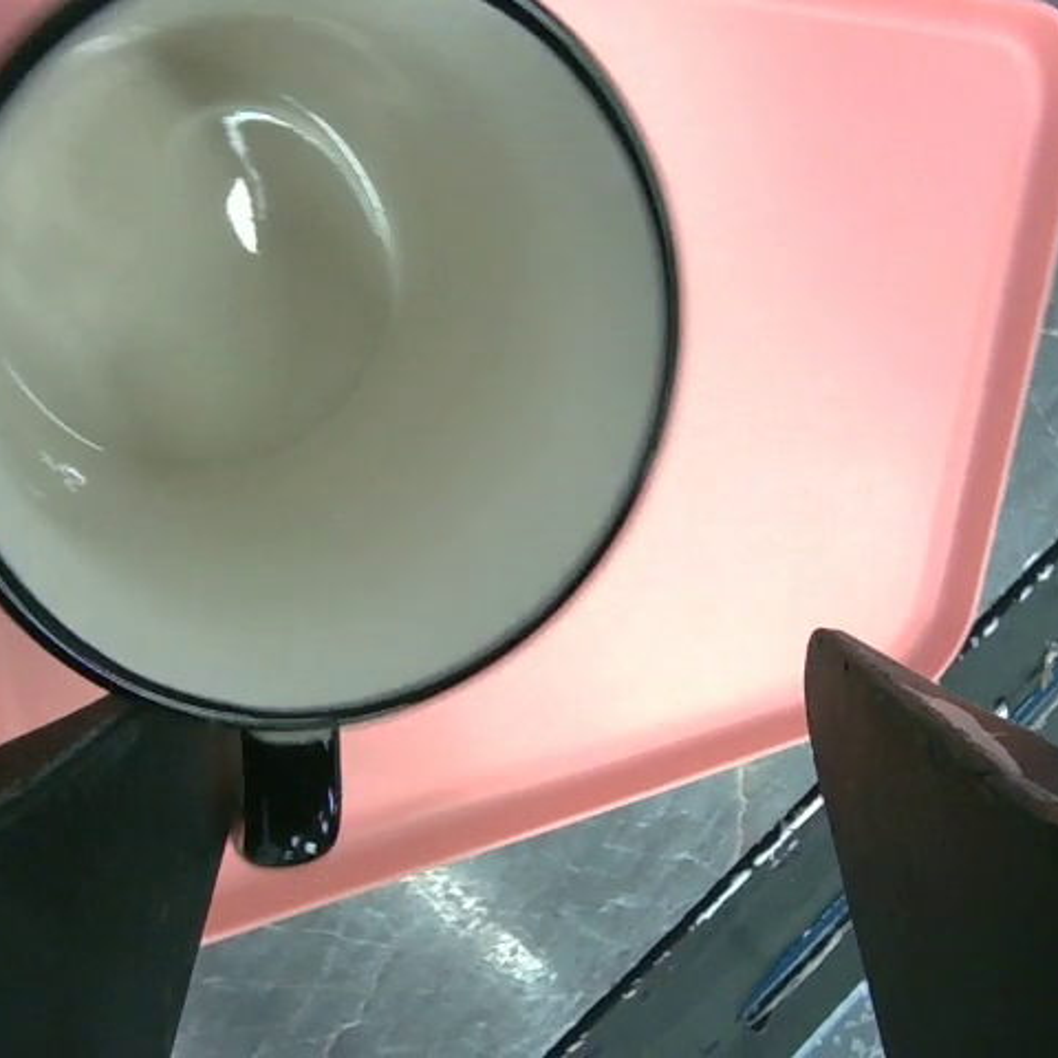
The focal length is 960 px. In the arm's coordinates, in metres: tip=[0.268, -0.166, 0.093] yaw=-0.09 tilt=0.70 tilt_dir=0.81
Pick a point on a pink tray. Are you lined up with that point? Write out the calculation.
Pink tray: at (862, 126)
Spot straight below the gripper: (356, 502)
Error right in the picture ≈ 0.144 m
Error up in the picture ≈ 0.082 m
Picture right, in the arm's axes = (cos(yaw), sin(yaw)) = (cos(-0.09), sin(-0.09)) = (0.996, -0.090)
Picture up, in the arm's axes = (-sin(yaw), cos(yaw)) = (0.090, 0.996)
Move = error right · picture right + error up · picture up = 0.144 · (0.996, -0.090) + 0.082 · (0.090, 0.996) = (0.151, 0.069) m
New position = tip + move = (0.268, -0.166) + (0.151, 0.069) = (0.419, -0.097) m
Distance to move = √(0.151² + 0.069²) = 0.166 m
Lined up (within 0.02 m)? 0.166 ≥ 0.02, so no
